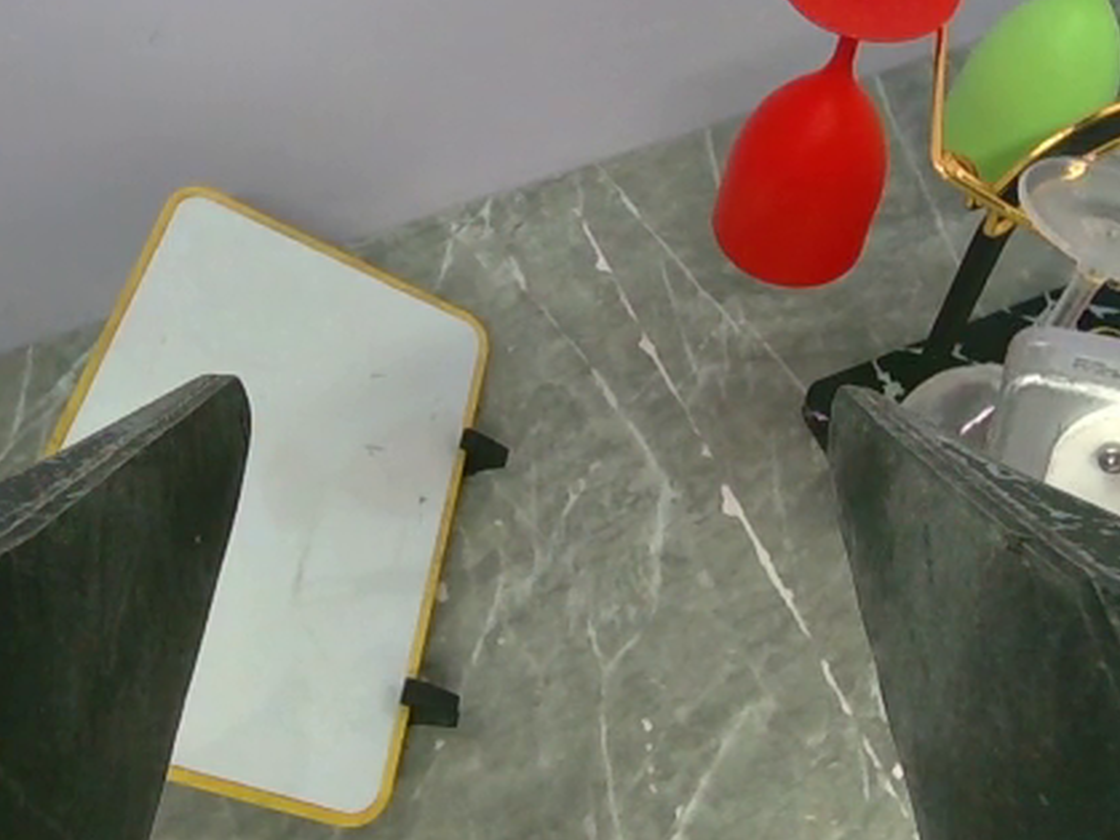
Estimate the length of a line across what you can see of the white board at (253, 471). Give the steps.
Actual size ≈ 29.6 cm
Edge pixels: (186, 782), (305, 239)
Size in pixels = sqrt((305 - 186)^2 + (782 - 239)^2) = 556 px
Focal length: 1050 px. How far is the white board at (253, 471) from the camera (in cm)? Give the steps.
Distance from the camera = focal length * actual size / size in pixels = 1050 * 29.6 / 556 = 55.9 cm
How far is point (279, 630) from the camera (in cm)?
51.3
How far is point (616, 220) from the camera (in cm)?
75.4
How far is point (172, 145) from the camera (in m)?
0.636
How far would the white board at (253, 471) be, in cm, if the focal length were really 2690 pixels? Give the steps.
Distance from the camera = focal length * actual size / size in pixels = 2690 * 29.6 / 556 = 143.2 cm
